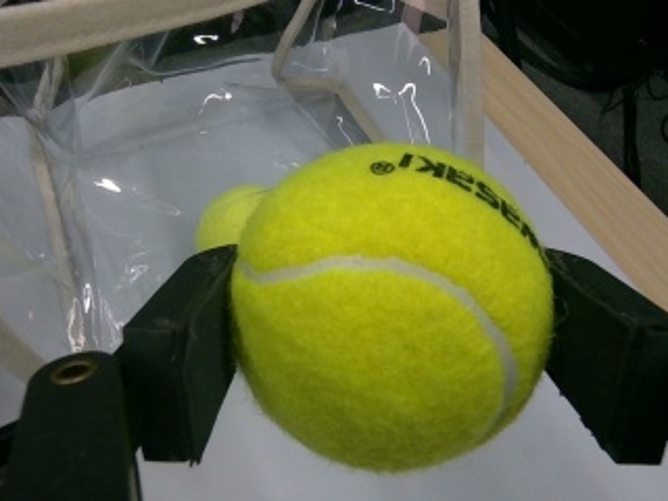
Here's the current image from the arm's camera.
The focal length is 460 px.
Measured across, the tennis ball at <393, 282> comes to 57 mm.
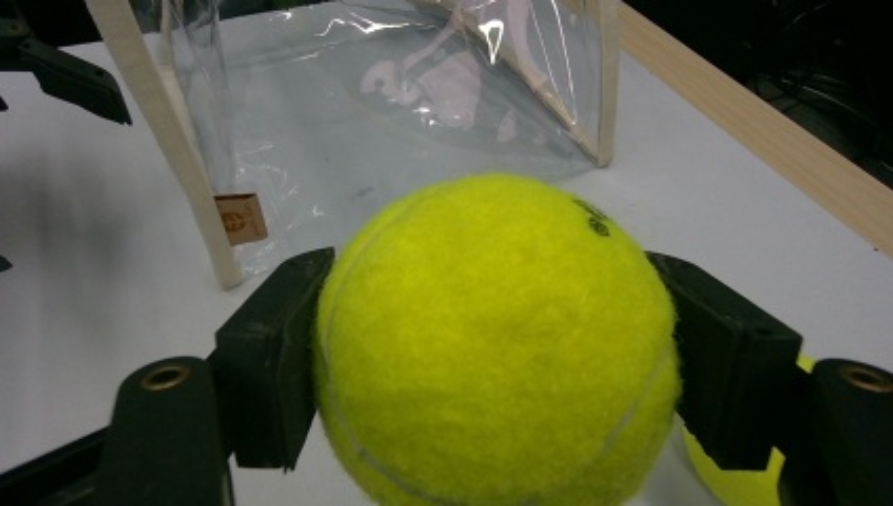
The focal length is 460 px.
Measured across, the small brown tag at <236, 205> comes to 18 mm.
